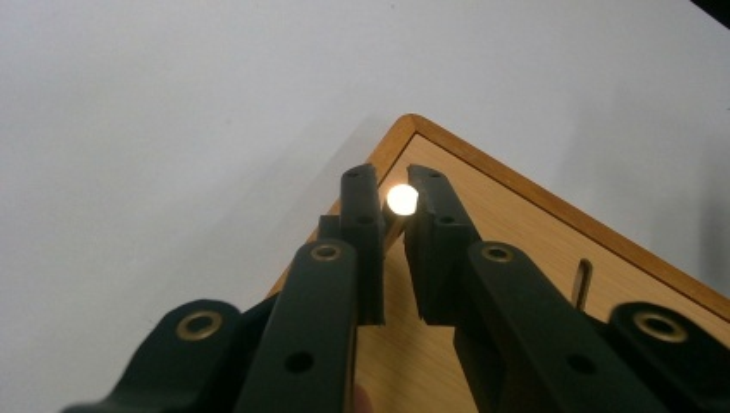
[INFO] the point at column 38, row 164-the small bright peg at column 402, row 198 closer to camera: The small bright peg at column 402, row 198.
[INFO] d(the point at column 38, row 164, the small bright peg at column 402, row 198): 4.6 inches.
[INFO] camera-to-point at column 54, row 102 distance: 5.0 inches.
